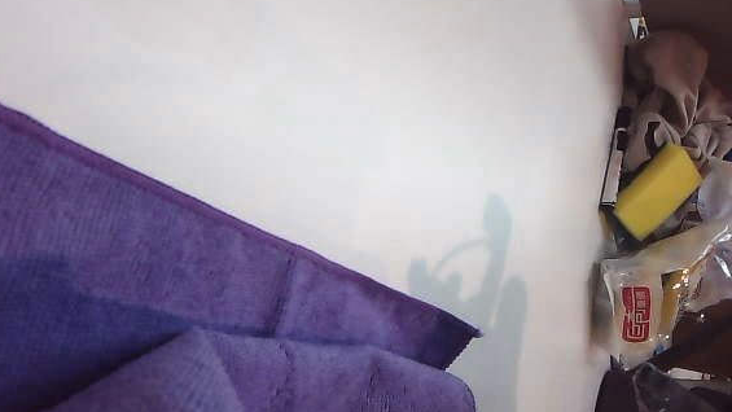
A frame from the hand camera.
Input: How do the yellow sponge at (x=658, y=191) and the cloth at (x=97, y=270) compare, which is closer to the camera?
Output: cloth
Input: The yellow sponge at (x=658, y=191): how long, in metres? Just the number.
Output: 0.111
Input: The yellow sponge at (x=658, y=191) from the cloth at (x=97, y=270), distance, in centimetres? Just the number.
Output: 70.6
